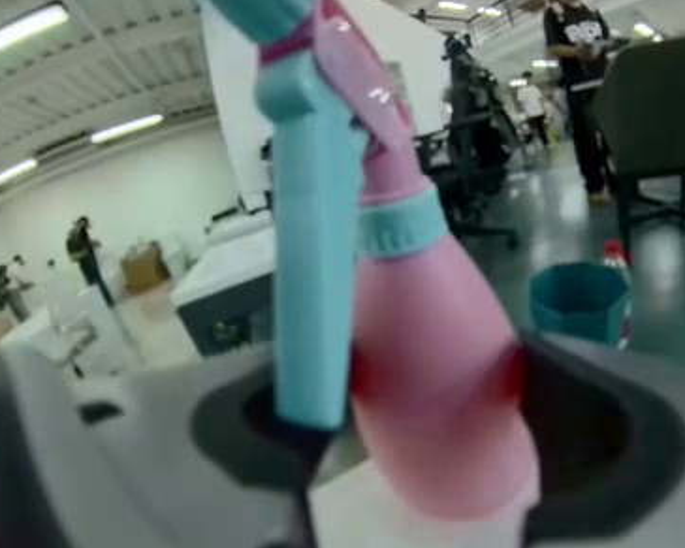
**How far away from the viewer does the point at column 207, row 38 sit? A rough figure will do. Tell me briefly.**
Maybe 1.94 metres.

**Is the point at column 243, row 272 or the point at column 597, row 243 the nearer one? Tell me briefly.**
That would be the point at column 243, row 272.

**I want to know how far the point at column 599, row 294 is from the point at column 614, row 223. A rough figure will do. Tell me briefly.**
Looks like 1.03 metres.

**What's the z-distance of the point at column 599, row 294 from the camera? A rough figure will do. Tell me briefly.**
It's roughly 0.52 metres from the lens.

